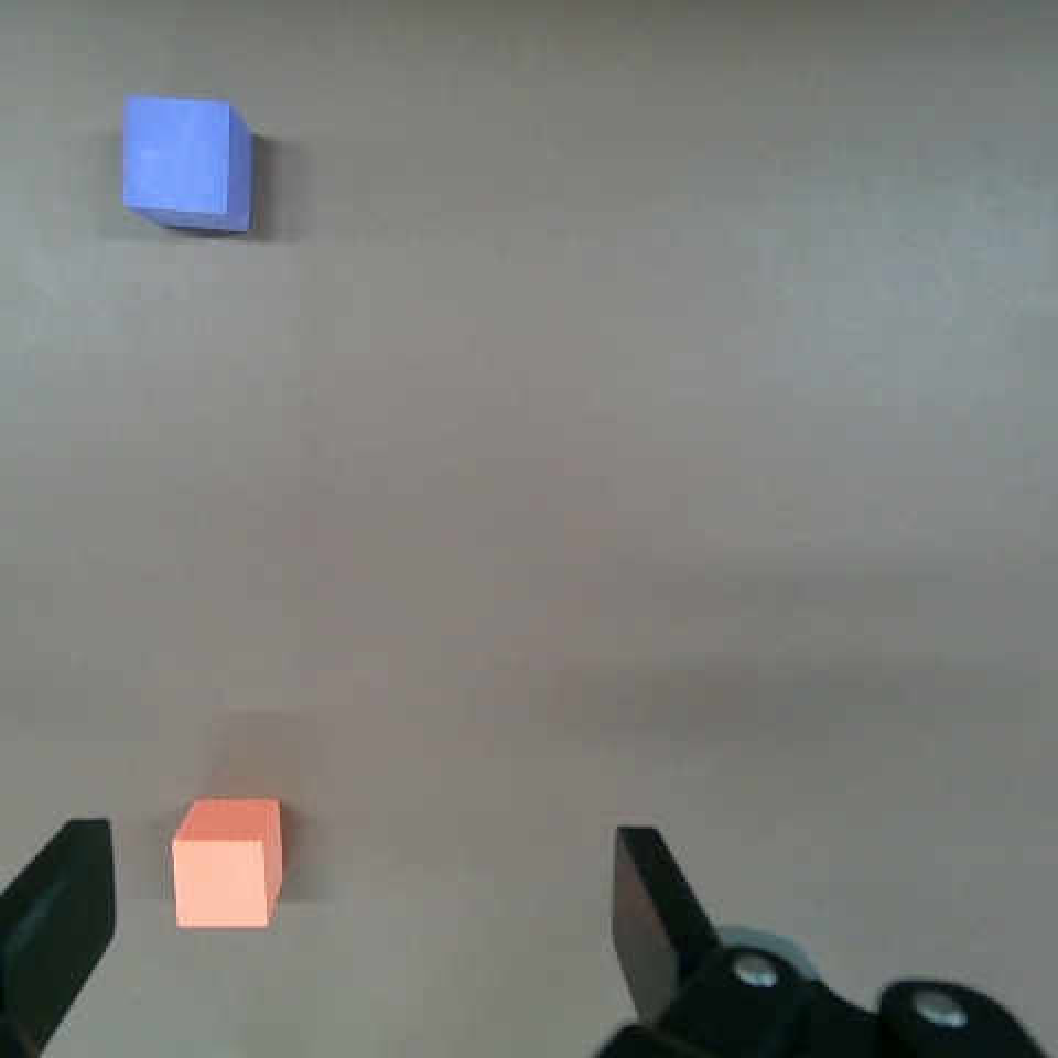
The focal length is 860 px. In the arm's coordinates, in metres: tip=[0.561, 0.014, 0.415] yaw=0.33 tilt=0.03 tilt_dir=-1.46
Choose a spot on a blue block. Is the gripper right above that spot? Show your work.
Blue block: at (186, 144)
Going straight down, the gripper lands at: (411, 528)
Offset right in the image ≈ -0.122 m
Offset up in the image ≈ 0.231 m
Image right, in the arm's axes = (cos(yaw), sin(yaw)) = (cos(0.33), sin(0.33)) = (0.946, 0.324)
Image up, in the arm's axes = (-sin(yaw), cos(yaw)) = (-0.324, 0.946)
Move = offset right × image right + offset up × image up = -0.122 × (0.946, 0.324) + 0.231 × (-0.324, 0.946) = (-0.190, 0.179) m
Goal = tip + move = (0.561, 0.014) + (-0.190, 0.179) = (0.371, 0.193) m
Distance to move = √((-0.190)² + 0.179²) = 0.261 m
Lined up (within 0.02 m)? 0.261 ≥ 0.02, so no
